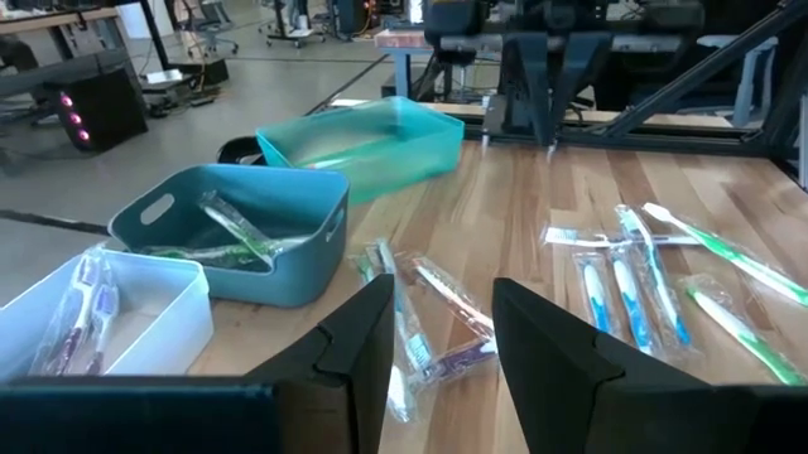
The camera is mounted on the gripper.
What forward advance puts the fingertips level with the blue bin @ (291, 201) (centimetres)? 35.0 cm
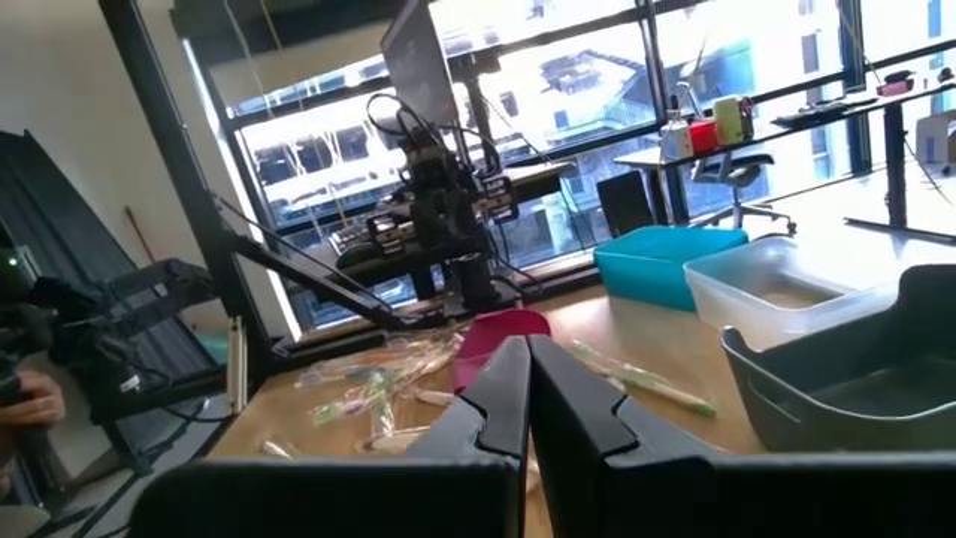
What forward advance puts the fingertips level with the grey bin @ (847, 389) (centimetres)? 22.5 cm
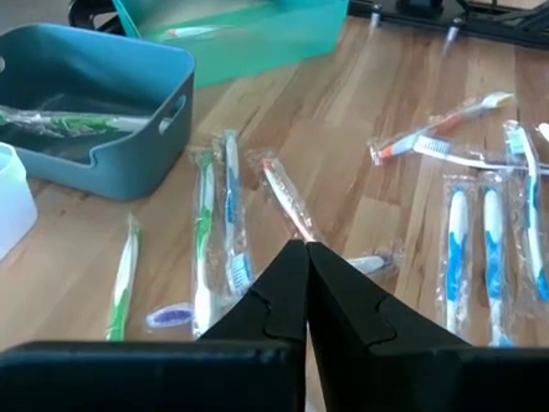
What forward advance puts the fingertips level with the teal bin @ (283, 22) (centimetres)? 41.1 cm
